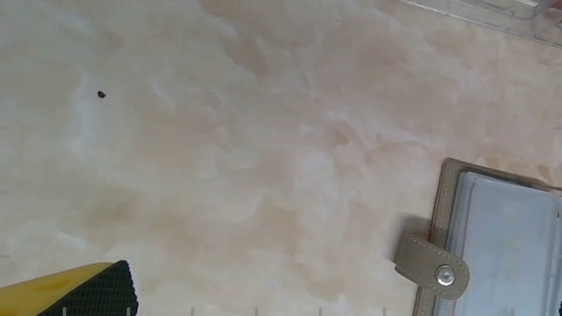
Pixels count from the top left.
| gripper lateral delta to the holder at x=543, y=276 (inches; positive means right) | +4 |
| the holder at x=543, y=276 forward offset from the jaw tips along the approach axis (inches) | 5 |
